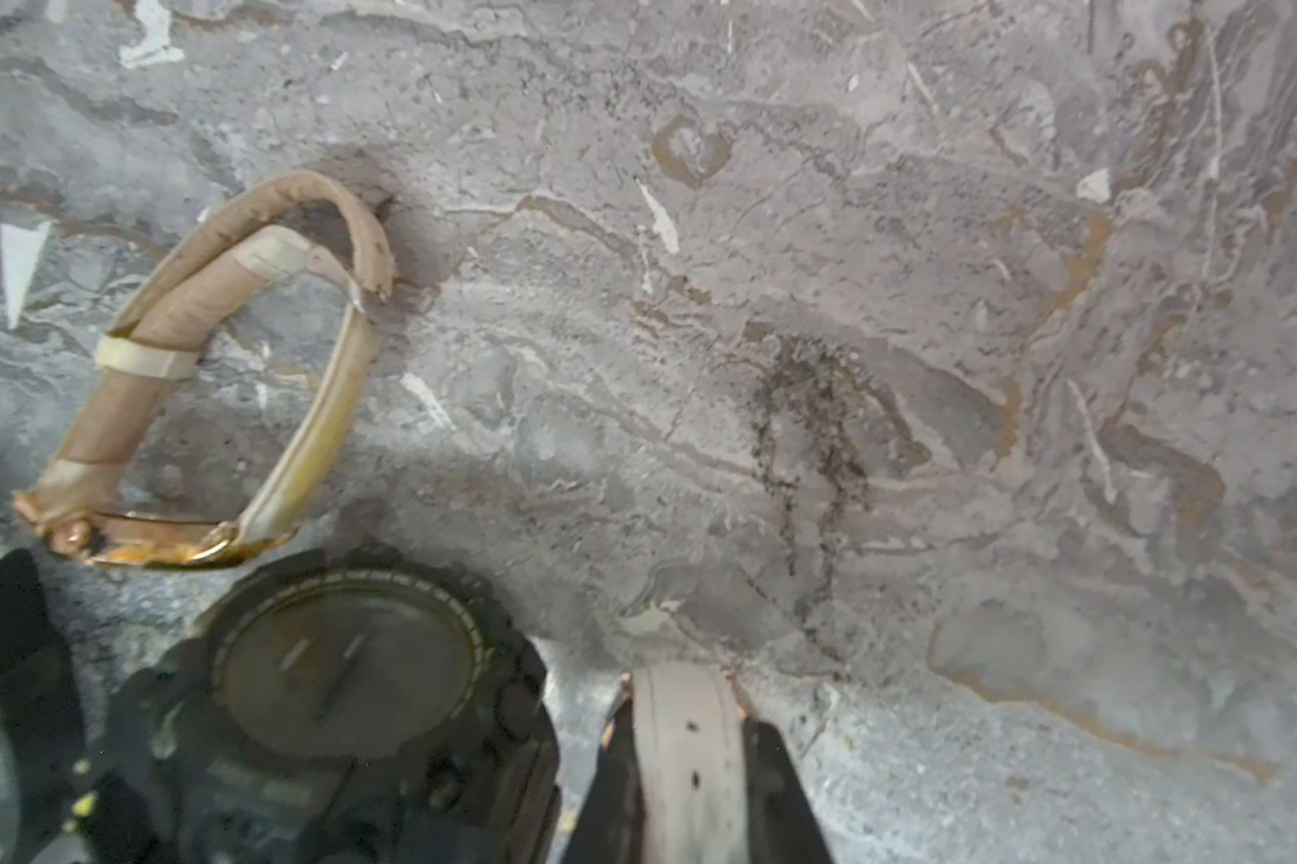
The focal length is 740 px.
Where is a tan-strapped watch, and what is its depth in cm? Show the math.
Pixel: (242, 250)
Edges: (115, 322), (340, 445)
Span in pixels = sqrt((340 - 115)^2 + (445 - 322)^2) = 256 px
True span ≈ 4.6 cm
Distance from the camera = focal length * true span / span in pixels = 740 * 4.6 / 256 = 13.3 cm
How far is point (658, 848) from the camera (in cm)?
7.6
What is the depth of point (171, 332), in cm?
13.3
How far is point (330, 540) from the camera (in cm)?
14.5
